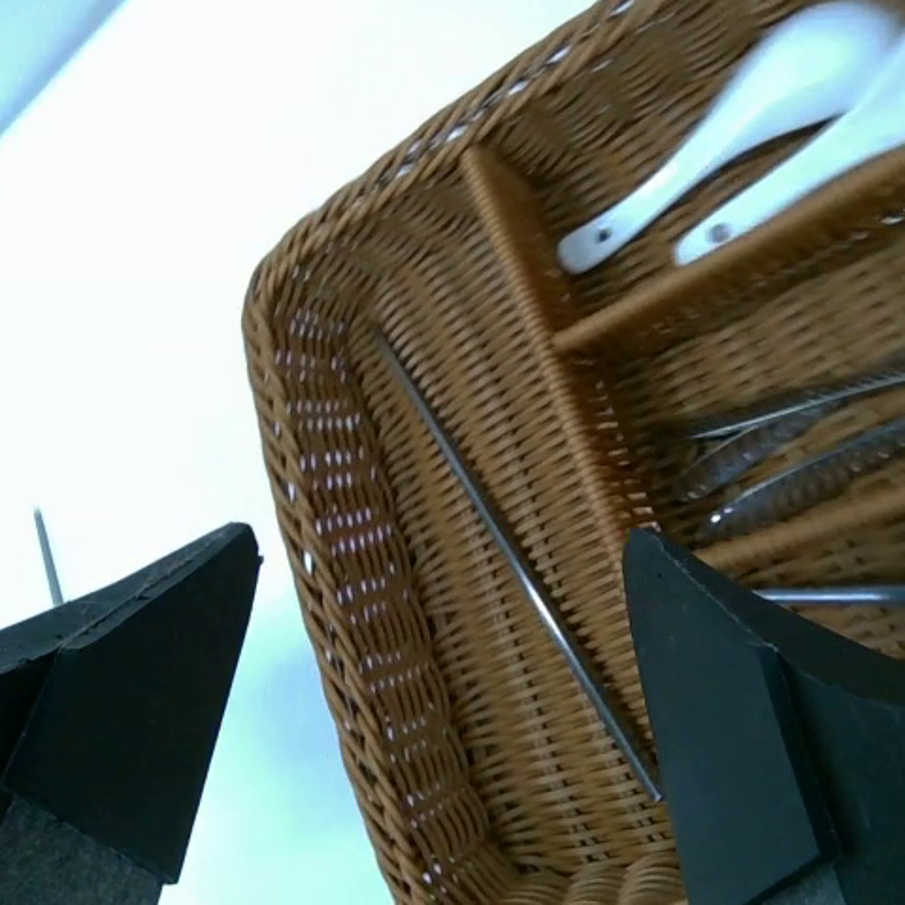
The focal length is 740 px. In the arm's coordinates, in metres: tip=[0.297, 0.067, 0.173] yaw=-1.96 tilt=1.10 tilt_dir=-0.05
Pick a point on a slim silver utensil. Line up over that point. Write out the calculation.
Slim silver utensil: pixel (777, 498)
Going straight down, the gripper lands at: (617, 544)
Offset right in the image ≈ 0.038 m
Offset up in the image ≈ 0.016 m
Image right, in the arm's axes = (cos(yaw), sin(yaw)) = (cos(-1.96), sin(-1.96)) = (-0.379, -0.925)
Image up, in the arm's axes = (-sin(yaw), cos(yaw)) = (0.925, -0.379)
Move = offset right * image right + offset up * image up = 0.038 * (-0.379, -0.925) + 0.016 * (0.925, -0.379) = (0.000, -0.041) m
New position = tip + move = (0.297, 0.067) + (0.000, -0.041) = (0.297, 0.026) m
Length of the move = sqrt(0.000^2 + (-0.041)^2) = 0.041 m
Lined up before moving (within 0.02 m)? 0.041 >= 0.02, so no
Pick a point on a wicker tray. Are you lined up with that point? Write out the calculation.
Wicker tray: pixel (496, 792)
Going straight down, the gripper lands at: (617, 544)
Offset right in the image ≈ -0.074 m
Offset up in the image ≈ -0.101 m
Image right, in the arm's axes = (cos(yaw), sin(yaw)) = (cos(-1.96), sin(-1.96)) = (-0.379, -0.925)
Image up, in the arm's axes = (-sin(yaw), cos(yaw)) = (0.925, -0.379)
Move = offset right * image right + offset up * image up = -0.074 * (-0.379, -0.925) + (-0.101) * (0.925, -0.379) = (-0.065, 0.107) m
New position = tip + move = (0.297, 0.067) + (-0.065, 0.107) = (0.232, 0.174) m
Length of the move = sqrt((-0.065)^2 + 0.107^2) = 0.125 m
Lined up (within 0.02 m)? 0.125 >= 0.02, so no
